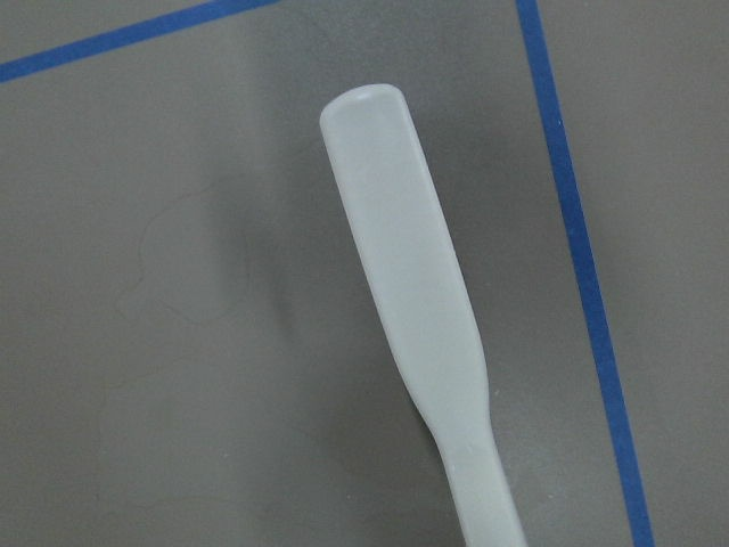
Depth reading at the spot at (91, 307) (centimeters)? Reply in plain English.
Along the camera's viewing axis, the spot at (91, 307) is 29.5 cm out.
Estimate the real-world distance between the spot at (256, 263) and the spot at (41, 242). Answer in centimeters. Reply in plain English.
The actual distance between the spot at (256, 263) and the spot at (41, 242) is close to 12.6 cm.
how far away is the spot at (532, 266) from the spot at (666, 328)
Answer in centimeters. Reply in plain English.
The spot at (666, 328) and the spot at (532, 266) are 7.3 cm apart.
